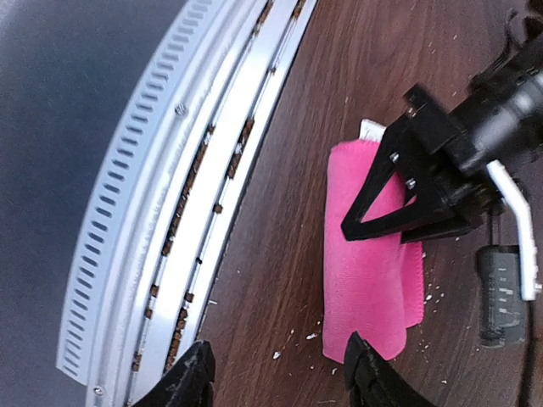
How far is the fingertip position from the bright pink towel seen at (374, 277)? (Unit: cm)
10.5
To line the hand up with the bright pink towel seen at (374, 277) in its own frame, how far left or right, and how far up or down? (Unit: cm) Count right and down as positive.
(6.2, 2.9)
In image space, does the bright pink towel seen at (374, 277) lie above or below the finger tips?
above
